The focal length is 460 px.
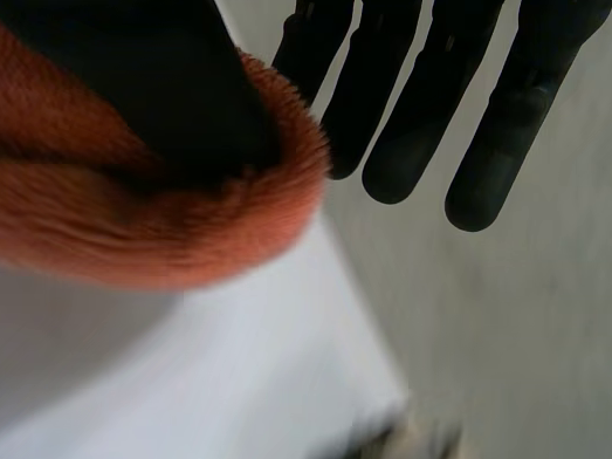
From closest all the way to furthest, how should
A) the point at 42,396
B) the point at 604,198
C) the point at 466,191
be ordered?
1. the point at 466,191
2. the point at 42,396
3. the point at 604,198

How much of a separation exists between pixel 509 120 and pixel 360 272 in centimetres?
57.8

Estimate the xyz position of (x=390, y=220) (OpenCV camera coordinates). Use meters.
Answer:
(0.125, -0.013, 0.681)

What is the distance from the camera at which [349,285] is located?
0.609 m

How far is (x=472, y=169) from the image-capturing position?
120mm

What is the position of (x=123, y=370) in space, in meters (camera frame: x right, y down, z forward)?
(-0.092, 0.071, 0.238)

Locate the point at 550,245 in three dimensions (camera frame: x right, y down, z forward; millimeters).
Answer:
(333, 22, 611)

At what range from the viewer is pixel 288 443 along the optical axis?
0.331 metres

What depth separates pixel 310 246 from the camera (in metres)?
0.546

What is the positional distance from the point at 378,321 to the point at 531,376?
23.0cm

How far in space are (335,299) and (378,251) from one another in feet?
0.581

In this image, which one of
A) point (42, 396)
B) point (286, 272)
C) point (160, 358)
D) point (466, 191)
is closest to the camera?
point (466, 191)

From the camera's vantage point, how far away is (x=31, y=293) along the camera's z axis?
0.213 m

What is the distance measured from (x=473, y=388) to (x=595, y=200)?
1.030ft

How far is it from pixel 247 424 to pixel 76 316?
13.3 cm

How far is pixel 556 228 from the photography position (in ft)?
1.987

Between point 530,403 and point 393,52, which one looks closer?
point 393,52

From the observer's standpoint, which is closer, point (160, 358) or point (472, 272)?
point (160, 358)

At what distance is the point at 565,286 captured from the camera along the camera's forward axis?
2.002 feet

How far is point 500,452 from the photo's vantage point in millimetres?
666

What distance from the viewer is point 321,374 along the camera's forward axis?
421mm

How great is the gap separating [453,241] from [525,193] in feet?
0.387

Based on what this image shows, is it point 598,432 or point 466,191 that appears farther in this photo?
point 598,432
